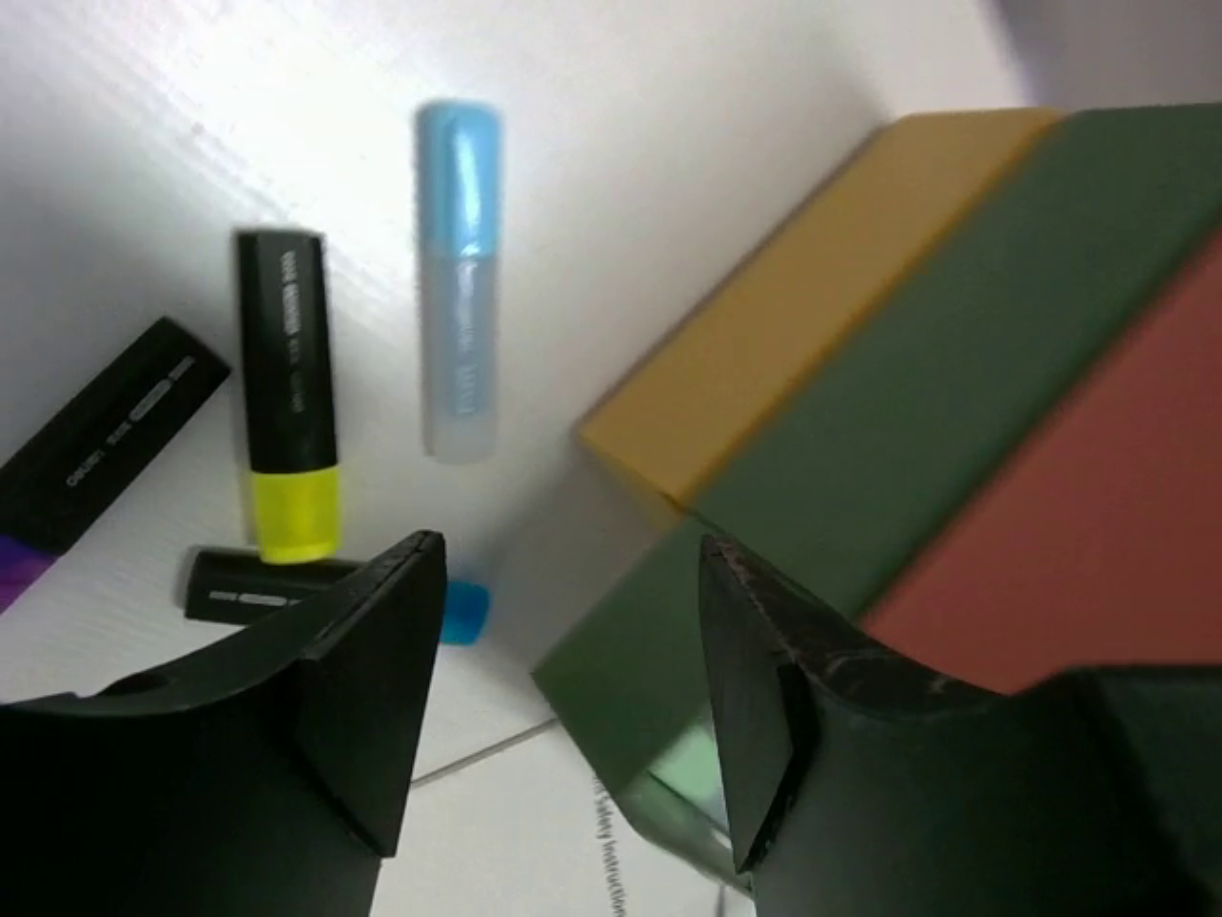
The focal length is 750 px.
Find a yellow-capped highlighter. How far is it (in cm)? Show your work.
Pixel: (281, 276)
Edges: (277, 230), (300, 562)
Size in the image = √((300 - 277)² + (562 - 230)²) = 333 px
Actual size ≈ 10.5 cm
Depth = focal length × actual size / size in the image = 750 × 10.5 / 333 = 23.6 cm
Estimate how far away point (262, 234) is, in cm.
21.4
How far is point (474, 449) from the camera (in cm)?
27.4
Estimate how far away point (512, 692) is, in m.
0.33
